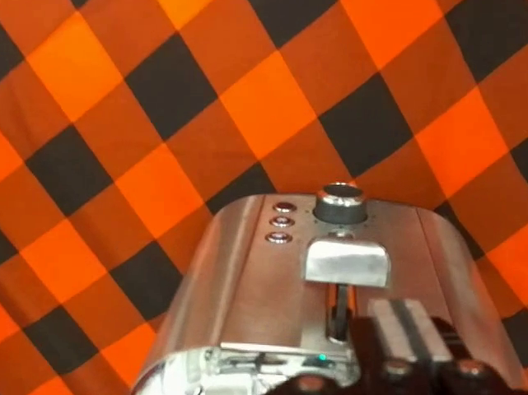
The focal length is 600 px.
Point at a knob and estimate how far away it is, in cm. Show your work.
Location: (338, 209)
Opposite edges: (315, 203), (364, 203)
Size in pixels = 364 − 315 = 49 px
Physical size ≈ 2.3 cm
Distance = focal length × physical size / size in pixels = 600 × 2.3 / 49 = 28.2 cm
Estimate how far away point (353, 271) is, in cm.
20.5
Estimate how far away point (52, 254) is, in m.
0.37
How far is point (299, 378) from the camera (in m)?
0.12
